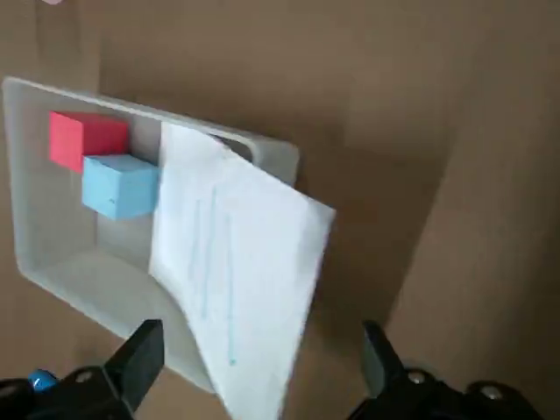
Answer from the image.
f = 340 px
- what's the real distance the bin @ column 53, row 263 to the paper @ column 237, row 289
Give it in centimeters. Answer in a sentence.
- As the crow flies, the bin @ column 53, row 263 to the paper @ column 237, row 289 is 33.2cm.
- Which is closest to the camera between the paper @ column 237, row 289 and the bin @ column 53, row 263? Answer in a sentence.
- From the camera's viewpoint, the closer of the paper @ column 237, row 289 and the bin @ column 53, row 263 is the paper.
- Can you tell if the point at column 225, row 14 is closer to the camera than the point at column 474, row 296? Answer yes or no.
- No
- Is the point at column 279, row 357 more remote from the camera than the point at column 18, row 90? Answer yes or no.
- No
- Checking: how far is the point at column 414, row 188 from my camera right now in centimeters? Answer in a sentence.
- The z-distance from the camera to the point at column 414, row 188 is 29.2cm.
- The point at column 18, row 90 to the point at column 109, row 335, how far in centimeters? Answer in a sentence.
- The real-world distance between the point at column 18, row 90 and the point at column 109, row 335 is approximately 37.8cm.
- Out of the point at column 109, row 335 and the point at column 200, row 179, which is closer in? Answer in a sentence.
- Between the point at column 109, row 335 and the point at column 200, row 179, the lens is nearest to the point at column 200, row 179.
